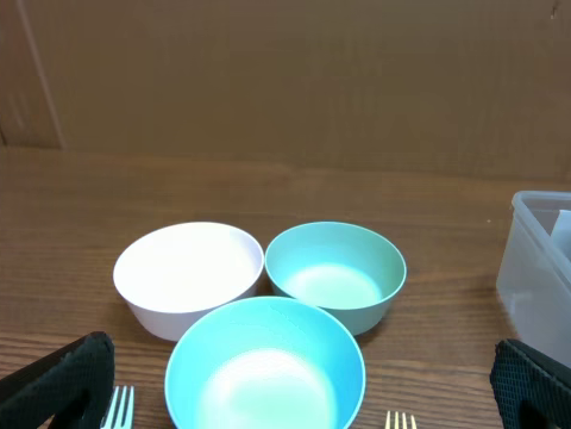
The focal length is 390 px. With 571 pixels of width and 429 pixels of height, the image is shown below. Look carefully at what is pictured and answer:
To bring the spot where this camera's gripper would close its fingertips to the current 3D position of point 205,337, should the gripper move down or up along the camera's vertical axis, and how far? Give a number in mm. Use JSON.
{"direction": "down", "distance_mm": 50}

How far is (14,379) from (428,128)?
0.585m

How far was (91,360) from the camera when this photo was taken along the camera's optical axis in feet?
0.286

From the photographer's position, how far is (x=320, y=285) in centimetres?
36.6

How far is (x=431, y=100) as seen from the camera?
21.57 inches

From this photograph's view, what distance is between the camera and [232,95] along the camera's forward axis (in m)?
0.580

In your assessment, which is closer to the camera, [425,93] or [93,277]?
[93,277]

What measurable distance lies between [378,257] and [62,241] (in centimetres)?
33.8

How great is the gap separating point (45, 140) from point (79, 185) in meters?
0.175

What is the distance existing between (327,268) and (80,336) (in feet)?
0.724

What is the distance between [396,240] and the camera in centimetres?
44.0

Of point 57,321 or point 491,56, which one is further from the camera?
point 491,56

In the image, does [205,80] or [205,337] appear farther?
[205,80]

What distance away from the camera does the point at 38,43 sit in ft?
1.897

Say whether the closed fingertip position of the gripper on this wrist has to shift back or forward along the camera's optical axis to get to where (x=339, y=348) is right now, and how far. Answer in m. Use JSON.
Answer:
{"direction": "forward", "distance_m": 0.165}

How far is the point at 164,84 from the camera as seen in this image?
23.00 inches

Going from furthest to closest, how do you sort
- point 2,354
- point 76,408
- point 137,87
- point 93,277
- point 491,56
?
point 137,87 > point 491,56 > point 93,277 > point 2,354 > point 76,408

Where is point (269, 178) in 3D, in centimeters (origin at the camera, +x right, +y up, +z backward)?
(-2.3, 5.4, -58.0)

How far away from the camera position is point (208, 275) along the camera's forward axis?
0.366 metres

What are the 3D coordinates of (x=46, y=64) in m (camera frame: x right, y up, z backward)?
(-0.355, 0.223, -0.593)

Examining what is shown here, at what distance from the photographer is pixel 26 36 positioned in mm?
575

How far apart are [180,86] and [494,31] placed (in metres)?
0.445

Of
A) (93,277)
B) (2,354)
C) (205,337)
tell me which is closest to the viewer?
(205,337)

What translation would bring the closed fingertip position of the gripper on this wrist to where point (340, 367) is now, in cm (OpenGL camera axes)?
(3.3, -6.8, -16.1)

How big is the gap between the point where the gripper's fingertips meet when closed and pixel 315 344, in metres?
0.193

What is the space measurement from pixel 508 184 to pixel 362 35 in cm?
31.8

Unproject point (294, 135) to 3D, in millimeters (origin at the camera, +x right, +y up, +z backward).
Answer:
(15, 122, -600)
